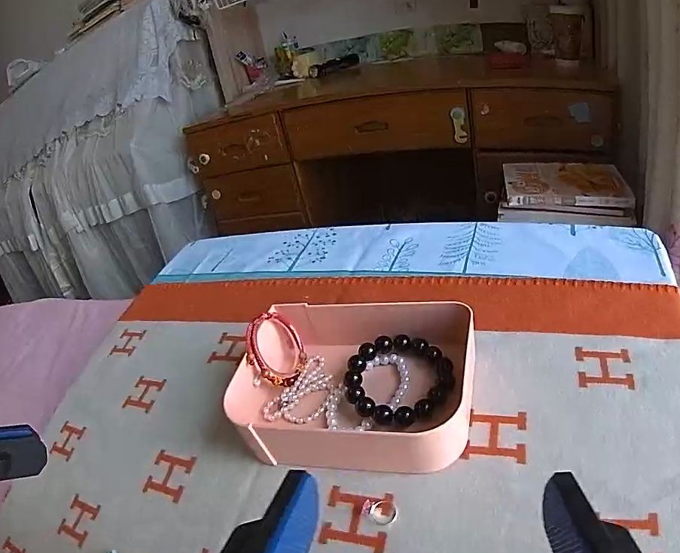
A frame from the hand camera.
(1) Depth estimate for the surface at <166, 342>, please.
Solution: The camera's distance to the surface at <166, 342> comes out to 0.508 metres.
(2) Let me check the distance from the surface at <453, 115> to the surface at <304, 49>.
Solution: The real-world distance between the surface at <453, 115> and the surface at <304, 49> is approximately 0.833 metres.
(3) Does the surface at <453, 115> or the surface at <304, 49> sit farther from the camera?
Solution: Looking at the surface at <453, 115> and the surface at <304, 49>, the one further back is the surface at <304, 49>.
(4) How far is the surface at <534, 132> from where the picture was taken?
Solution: Seen from the camera, the surface at <534, 132> lies at a depth of 0.999 metres.
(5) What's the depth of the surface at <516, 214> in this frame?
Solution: The surface at <516, 214> appears at a camera distance of 0.829 metres.
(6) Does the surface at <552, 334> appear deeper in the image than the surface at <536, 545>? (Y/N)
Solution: Y.
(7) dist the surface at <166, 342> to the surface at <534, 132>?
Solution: The surface at <534, 132> lies at a distance from the surface at <166, 342> of about 0.914 metres.
